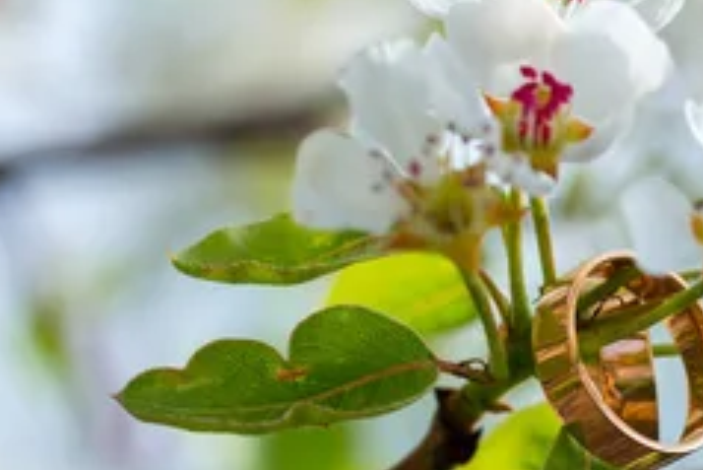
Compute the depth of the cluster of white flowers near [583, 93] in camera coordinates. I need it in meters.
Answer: about 0.313 meters
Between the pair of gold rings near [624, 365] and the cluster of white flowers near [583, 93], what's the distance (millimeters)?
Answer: about 27 millimeters
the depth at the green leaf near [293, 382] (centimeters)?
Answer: about 31.2 centimeters
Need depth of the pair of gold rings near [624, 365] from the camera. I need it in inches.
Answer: about 12.3 inches
